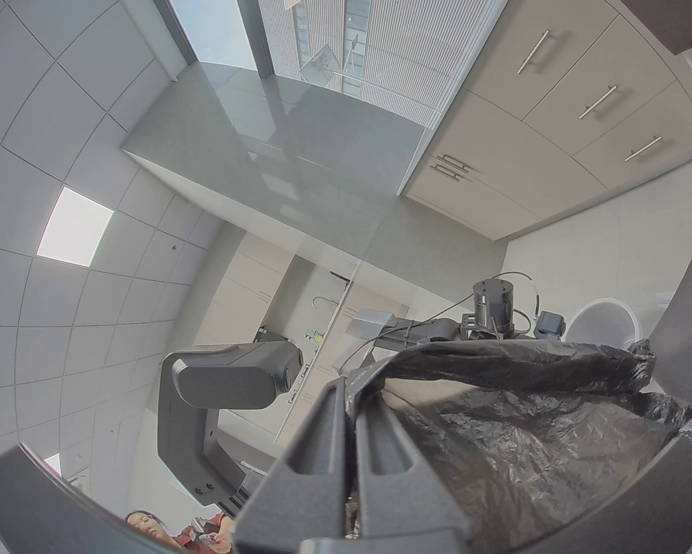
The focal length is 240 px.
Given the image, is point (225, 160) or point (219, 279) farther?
point (219, 279)

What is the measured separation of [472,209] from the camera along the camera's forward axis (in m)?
1.141

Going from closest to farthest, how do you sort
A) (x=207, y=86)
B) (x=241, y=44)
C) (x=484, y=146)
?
(x=484, y=146) → (x=241, y=44) → (x=207, y=86)

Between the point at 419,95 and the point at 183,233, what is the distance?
275.1cm

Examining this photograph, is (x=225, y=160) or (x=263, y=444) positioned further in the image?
(x=263, y=444)

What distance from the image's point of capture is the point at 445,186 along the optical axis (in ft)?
3.504

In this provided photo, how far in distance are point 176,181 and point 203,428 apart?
6.265ft

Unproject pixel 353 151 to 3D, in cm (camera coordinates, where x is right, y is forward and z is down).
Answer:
(4.7, 133.2, -75.9)

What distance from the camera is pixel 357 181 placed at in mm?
1316

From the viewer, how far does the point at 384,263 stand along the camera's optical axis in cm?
128.3

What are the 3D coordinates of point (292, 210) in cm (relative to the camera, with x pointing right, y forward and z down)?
(-30.0, 127.8, -36.8)

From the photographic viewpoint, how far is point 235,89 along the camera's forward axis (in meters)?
1.332

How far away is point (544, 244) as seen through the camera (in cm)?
100.0

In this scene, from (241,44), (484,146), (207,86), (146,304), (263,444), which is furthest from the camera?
(263,444)

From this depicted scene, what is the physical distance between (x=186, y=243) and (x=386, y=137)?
2.585 m

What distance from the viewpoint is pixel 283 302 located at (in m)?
3.068

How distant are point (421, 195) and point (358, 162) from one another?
0.426 meters

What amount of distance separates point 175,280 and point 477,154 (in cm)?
330.3

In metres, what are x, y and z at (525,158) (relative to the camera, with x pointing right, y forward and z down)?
(0.651, 0.673, -0.414)

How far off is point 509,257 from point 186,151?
2.171m

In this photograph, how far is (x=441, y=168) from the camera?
3.150 feet

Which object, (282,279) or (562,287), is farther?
(282,279)

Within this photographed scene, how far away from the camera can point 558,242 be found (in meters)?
0.896
